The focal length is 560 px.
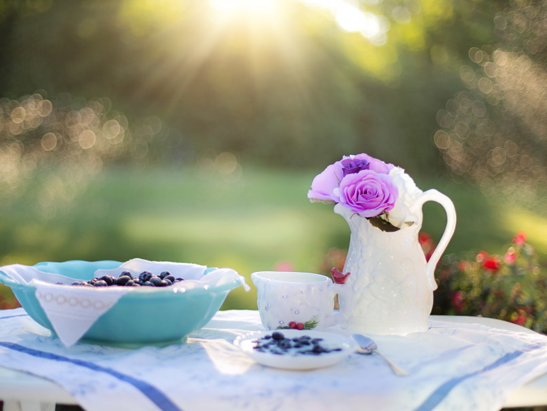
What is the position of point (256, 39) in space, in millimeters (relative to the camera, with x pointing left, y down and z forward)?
(224, -2239, 7631)

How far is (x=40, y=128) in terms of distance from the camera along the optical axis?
5.42m

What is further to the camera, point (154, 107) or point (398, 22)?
point (398, 22)

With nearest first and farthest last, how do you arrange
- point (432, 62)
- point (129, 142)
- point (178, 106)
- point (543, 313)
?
point (543, 313), point (129, 142), point (178, 106), point (432, 62)

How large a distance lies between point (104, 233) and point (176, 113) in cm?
247

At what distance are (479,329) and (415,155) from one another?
6.92 meters

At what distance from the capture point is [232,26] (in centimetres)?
738

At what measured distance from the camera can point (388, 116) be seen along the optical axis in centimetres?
801

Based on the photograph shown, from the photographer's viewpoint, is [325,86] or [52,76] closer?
[52,76]

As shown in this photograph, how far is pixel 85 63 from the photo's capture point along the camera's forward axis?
23.0ft

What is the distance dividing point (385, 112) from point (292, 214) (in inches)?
104

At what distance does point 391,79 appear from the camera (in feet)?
26.9

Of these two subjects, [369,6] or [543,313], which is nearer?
[543,313]

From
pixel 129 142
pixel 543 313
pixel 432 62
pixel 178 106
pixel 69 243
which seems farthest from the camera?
pixel 432 62

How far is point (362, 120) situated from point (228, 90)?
1.96 m

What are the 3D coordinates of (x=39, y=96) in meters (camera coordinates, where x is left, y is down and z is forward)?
(2.60, -1.21, 6.20)

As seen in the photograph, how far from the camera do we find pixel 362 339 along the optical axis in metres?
0.85

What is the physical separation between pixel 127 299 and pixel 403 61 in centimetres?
819

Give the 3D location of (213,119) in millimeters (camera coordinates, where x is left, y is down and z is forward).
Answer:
(781, -1118, 7355)

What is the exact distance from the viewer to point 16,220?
16.6 feet

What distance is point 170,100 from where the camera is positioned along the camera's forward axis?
23.8 ft

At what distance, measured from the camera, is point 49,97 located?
6.40 m

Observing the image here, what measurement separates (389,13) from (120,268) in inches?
339
